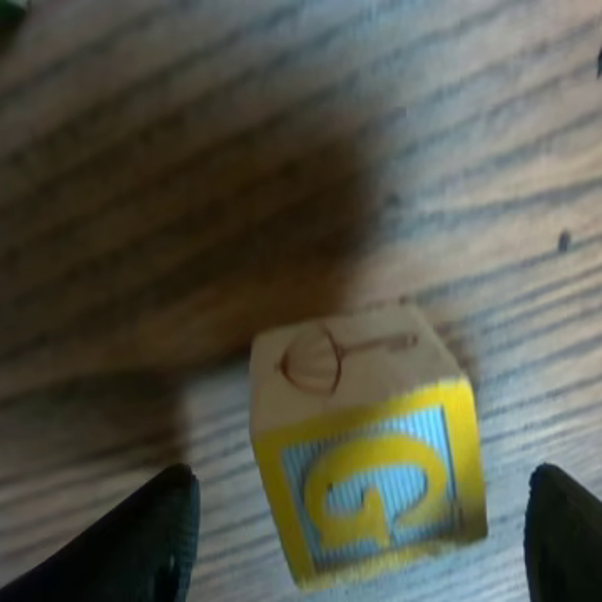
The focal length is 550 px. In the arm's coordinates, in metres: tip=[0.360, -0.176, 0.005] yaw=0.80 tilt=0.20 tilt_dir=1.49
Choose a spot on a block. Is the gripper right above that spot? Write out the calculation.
Block: pixel (365, 432)
Going straight down, the gripper lands at: (349, 494)
Offset right in the image ≈ 0.000 m
Offset up in the image ≈ 0.023 m
Image right, in the arm's axes = (cos(yaw), sin(yaw)) = (cos(0.80), sin(0.80)) = (0.697, 0.717)
Image up, in the arm's axes = (-sin(yaw), cos(yaw)) = (-0.717, 0.697)
Move = offset right · image right + offset up · image up = 0.000 · (0.697, 0.717) + 0.023 · (-0.717, 0.697) = (-0.016, 0.016) m
New position = tip + move = (0.360, -0.176) + (-0.016, 0.016) = (0.344, -0.160) m
Distance to move = √((-0.016)² + 0.016²) = 0.023 m
Lined up (within 0.02 m)? 0.023 ≥ 0.02, so no
